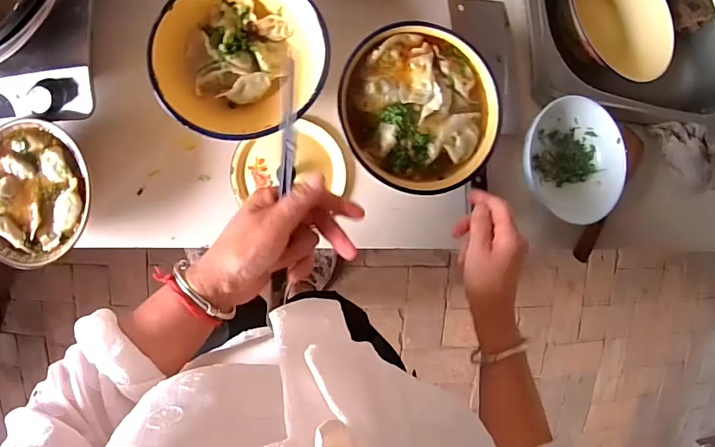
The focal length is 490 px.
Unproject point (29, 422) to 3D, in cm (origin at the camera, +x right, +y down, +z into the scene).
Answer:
(-23.2, 14.7, 27.6)

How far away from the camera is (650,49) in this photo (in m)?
0.667

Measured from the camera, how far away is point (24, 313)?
1252 millimetres

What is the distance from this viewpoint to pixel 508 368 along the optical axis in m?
0.443

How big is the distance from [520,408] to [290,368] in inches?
10.49

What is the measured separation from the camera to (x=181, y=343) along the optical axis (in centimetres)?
35.8

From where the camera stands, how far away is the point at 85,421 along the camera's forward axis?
30.7cm

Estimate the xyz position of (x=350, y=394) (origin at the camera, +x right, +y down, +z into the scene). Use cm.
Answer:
(-0.1, 9.4, 26.1)

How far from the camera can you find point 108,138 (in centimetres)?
53.9

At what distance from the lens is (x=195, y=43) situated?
508 mm

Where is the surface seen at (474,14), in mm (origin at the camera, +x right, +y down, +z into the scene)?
(161, -266, 583)

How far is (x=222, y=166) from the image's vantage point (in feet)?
1.844

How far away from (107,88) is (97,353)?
36.0 centimetres

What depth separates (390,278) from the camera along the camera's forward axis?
1351 mm
